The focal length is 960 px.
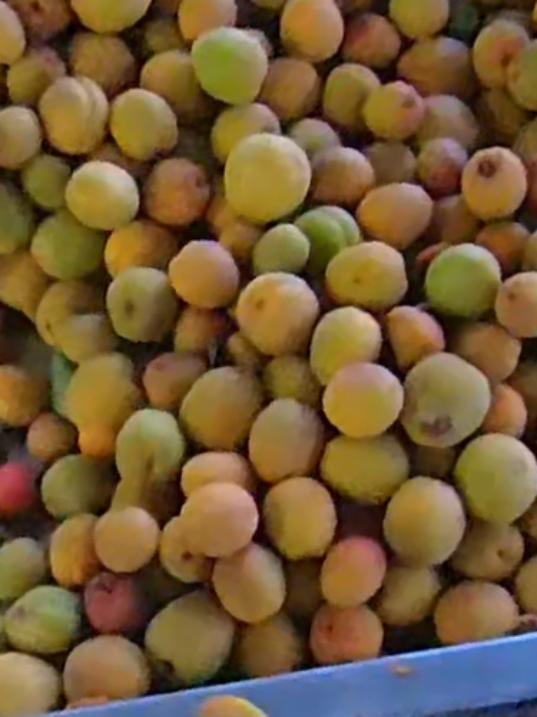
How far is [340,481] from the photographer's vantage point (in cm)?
45.4

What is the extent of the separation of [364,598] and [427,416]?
0.09m

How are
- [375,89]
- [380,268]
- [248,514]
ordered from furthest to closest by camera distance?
1. [375,89]
2. [380,268]
3. [248,514]

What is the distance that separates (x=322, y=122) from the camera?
1.822 ft

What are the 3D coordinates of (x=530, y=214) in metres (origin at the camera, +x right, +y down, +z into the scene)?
(0.141, -0.077, 0.521)

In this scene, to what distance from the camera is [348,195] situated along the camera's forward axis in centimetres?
52.2

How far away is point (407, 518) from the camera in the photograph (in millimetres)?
439

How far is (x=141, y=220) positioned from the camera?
0.54 m

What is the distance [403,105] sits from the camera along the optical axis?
1.745ft

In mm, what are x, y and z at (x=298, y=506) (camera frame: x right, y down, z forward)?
(14, 68, 439)

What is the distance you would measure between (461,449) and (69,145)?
0.899 feet

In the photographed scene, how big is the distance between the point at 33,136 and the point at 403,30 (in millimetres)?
226

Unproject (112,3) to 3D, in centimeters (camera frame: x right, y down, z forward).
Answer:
(-8.9, -20.2, 56.2)

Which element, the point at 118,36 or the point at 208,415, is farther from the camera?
the point at 118,36

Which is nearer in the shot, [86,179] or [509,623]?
[509,623]

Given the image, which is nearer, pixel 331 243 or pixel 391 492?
pixel 391 492

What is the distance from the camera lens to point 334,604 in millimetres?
440

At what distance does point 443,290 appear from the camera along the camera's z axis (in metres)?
0.48

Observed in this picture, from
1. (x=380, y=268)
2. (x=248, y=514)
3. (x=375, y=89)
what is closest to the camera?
(x=248, y=514)

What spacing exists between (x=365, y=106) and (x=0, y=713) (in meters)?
0.37

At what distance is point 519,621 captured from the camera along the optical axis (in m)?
0.43

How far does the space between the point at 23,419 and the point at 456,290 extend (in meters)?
0.24
